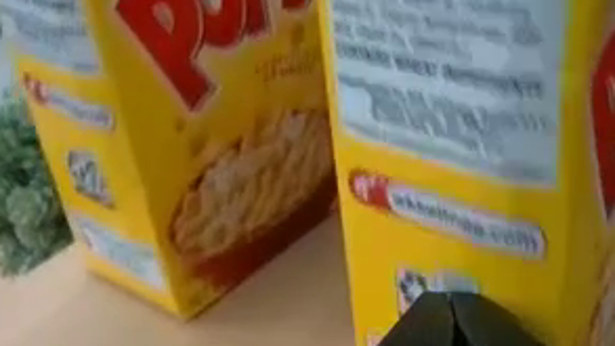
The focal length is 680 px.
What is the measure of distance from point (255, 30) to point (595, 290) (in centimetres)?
9.7

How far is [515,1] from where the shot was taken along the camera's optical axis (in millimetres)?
79

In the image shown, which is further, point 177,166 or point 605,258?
point 177,166

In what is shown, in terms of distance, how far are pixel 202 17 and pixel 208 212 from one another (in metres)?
0.04

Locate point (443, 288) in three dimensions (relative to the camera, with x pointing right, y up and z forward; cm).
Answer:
(2.2, -1.9, 10.7)

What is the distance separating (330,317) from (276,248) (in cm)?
2.9

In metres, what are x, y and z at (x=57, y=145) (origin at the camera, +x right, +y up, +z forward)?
(-0.058, 0.006, 0.168)

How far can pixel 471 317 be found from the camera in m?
0.09

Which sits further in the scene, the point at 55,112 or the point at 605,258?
the point at 55,112

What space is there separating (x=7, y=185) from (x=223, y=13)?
9.27 inches

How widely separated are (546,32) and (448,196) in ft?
0.09

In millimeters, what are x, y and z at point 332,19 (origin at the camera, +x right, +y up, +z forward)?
(4, 22, 101)

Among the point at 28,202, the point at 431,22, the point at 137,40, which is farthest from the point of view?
the point at 28,202

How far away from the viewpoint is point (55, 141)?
16.8 cm

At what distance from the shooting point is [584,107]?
0.08 meters

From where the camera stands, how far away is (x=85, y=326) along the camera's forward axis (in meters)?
0.18

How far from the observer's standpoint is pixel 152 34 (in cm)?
14.4

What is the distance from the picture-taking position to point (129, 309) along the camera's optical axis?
0.595 feet

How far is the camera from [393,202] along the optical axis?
0.11 meters

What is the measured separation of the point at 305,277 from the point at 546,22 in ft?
0.39

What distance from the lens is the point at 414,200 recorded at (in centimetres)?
10.3

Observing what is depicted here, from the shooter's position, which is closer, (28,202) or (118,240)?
(118,240)

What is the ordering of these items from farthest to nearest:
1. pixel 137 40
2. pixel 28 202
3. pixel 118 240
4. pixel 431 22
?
pixel 28 202 → pixel 118 240 → pixel 137 40 → pixel 431 22
